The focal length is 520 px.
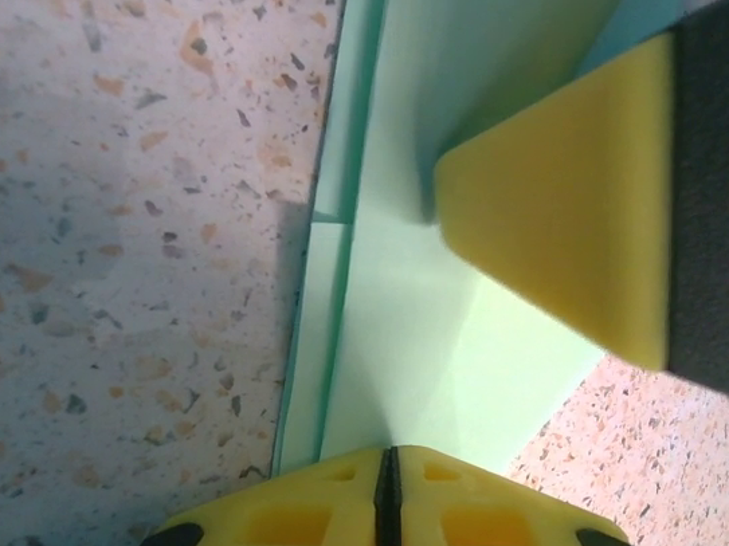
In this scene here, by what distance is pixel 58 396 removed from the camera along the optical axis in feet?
0.210

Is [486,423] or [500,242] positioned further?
[486,423]

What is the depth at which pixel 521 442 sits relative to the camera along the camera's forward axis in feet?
0.377

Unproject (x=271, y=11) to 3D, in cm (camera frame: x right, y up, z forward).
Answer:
(-1.3, 3.6, 7.3)

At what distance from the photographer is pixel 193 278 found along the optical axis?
0.071 meters

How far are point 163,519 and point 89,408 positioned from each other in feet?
0.065

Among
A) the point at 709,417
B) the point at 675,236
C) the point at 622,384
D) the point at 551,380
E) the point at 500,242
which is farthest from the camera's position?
the point at 709,417

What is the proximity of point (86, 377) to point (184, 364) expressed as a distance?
0.012 m

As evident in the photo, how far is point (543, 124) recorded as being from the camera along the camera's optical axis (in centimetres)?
6.2

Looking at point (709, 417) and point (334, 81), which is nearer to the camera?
point (334, 81)

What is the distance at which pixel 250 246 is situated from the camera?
2.96 inches

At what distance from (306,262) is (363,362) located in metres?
0.020

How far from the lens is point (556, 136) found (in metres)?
0.060

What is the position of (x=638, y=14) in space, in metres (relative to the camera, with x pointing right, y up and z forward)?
(0.063, 0.060, 0.118)

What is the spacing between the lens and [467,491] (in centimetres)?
7.0

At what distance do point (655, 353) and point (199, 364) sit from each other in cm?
5.8

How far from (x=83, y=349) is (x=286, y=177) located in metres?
0.035

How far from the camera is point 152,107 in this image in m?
0.066

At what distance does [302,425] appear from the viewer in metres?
0.084

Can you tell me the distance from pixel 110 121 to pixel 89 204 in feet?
0.034

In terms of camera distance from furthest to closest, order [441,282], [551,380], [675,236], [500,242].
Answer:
[551,380]
[441,282]
[500,242]
[675,236]

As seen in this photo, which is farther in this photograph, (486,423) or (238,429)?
(486,423)

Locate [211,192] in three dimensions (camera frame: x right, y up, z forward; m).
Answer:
(-0.021, 0.011, 0.071)
